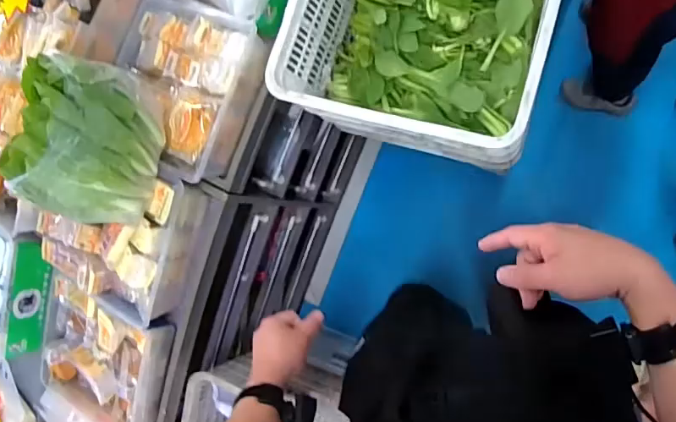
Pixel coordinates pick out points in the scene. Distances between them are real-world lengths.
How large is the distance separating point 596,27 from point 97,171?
1.045 m

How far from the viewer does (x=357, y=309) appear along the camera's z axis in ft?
5.745

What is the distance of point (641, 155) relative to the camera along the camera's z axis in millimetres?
1440

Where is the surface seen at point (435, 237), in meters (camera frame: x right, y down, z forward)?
(0.320, 0.089, 1.692)

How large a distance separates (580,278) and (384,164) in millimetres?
1257

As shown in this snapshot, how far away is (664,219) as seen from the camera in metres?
1.403

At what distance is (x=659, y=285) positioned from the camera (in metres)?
0.393

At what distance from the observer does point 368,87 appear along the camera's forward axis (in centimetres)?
92.6

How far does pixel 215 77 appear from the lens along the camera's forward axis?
91.5 cm

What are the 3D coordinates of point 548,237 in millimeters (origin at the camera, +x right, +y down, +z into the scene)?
(197, 26, 462)

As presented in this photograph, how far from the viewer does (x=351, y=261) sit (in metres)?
1.741

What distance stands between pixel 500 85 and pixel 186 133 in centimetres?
57.7

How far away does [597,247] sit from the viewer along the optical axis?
427 millimetres

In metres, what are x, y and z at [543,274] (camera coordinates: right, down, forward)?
(0.188, 0.061, 0.452)

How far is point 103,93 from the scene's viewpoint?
797 mm
